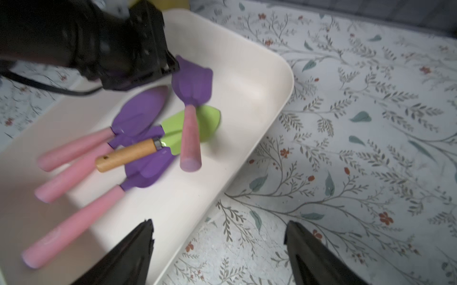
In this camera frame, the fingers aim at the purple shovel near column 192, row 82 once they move up.
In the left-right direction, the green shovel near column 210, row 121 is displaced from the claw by 20 mm to the left.
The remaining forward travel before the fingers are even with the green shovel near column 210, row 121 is 186 mm.
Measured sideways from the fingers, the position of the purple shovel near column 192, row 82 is 51 mm to the left.
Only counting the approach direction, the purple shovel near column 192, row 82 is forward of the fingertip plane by 220 mm.
